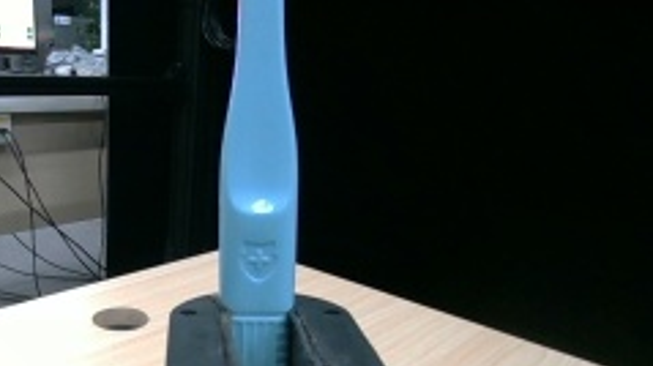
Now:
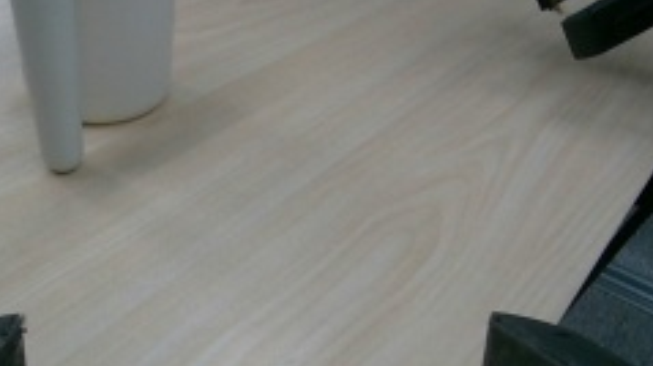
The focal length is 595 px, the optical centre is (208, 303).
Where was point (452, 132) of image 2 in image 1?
out of view
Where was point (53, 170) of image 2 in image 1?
out of view
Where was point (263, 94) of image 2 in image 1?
out of view
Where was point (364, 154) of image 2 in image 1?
out of view
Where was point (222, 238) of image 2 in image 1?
out of view
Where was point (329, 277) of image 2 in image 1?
out of view
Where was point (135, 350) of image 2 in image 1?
out of view
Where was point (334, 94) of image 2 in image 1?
out of view
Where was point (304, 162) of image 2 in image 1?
out of view
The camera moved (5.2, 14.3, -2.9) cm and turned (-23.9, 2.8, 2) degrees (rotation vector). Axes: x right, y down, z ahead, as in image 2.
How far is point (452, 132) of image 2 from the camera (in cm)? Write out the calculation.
In image 1: out of view, so can't triangulate
Depth: about 29.2 cm
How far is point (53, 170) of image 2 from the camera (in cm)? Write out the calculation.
In image 1: out of view, so can't triangulate
Depth: about 24.3 cm
